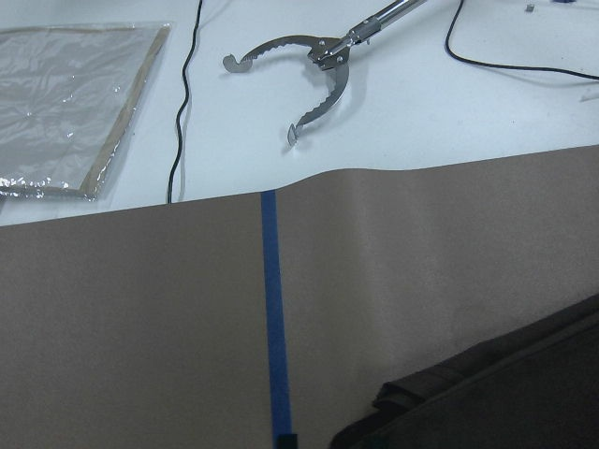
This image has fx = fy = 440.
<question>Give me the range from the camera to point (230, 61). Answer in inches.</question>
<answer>Roughly 20.1 inches from the viewpoint.</answer>
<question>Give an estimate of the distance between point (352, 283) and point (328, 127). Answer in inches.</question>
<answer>Just about 9.7 inches.</answer>
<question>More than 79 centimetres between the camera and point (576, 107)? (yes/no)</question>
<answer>No</answer>
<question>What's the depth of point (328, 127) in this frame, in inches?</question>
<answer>Maybe 18.0 inches.</answer>
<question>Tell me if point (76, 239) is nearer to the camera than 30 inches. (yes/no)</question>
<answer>Yes</answer>
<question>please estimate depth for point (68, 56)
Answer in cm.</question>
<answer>Depth: 56.7 centimetres.</answer>
